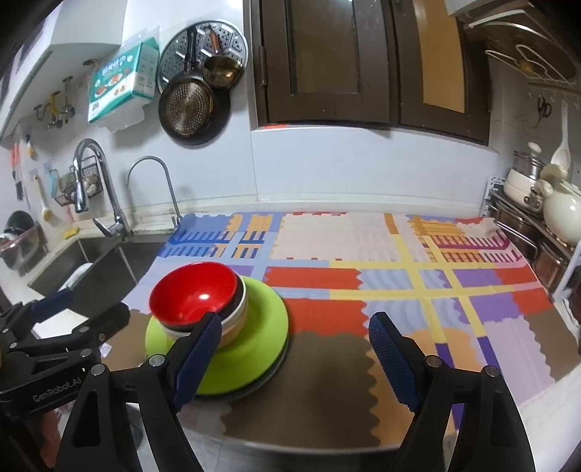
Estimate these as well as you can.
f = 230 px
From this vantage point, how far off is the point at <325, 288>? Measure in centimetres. About 36.9 centimetres from the camera.
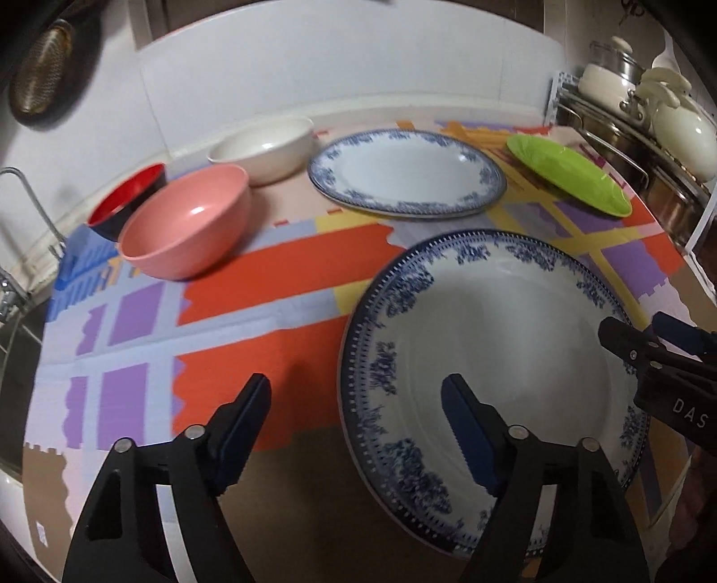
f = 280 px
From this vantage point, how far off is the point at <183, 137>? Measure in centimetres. About 28.8 centimetres from the camera.
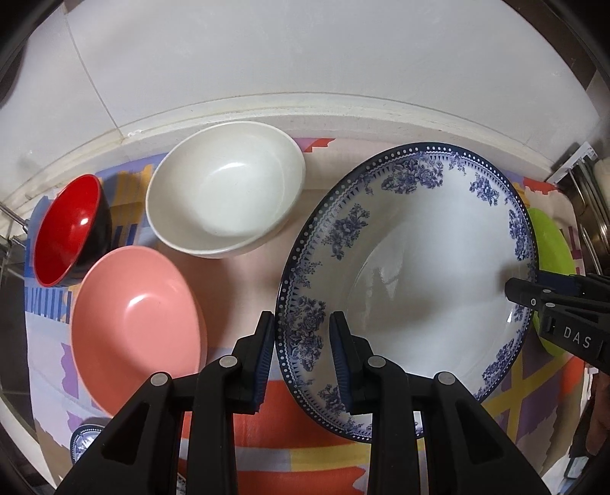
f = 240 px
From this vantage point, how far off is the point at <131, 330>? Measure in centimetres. About 14.1 centimetres from the camera.
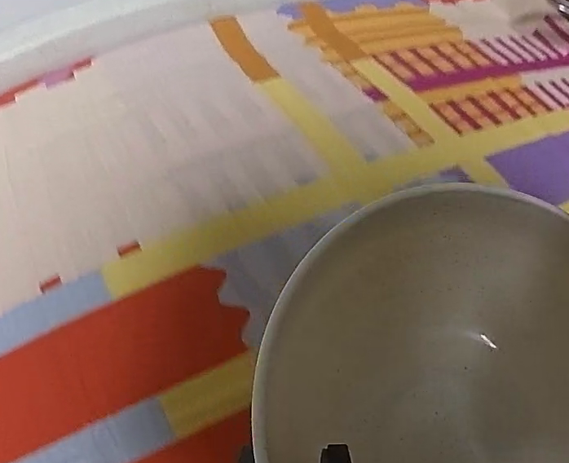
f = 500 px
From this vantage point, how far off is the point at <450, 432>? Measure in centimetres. About 13.6 centimetres from the camera.
